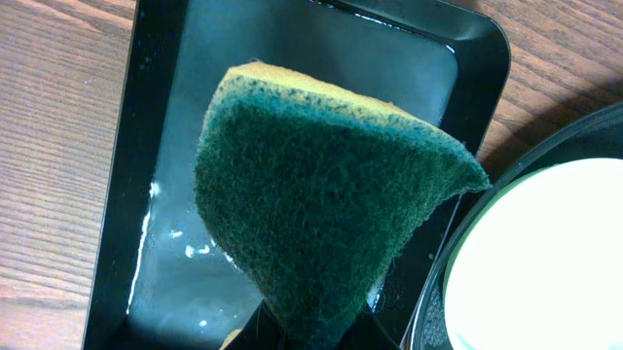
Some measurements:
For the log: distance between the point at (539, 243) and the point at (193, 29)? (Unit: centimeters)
~27.9cm
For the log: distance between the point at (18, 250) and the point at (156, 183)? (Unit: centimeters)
~10.5cm
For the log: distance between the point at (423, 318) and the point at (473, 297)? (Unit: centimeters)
~4.1cm
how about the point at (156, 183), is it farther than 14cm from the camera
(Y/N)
Y
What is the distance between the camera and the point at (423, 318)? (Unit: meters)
~0.235m
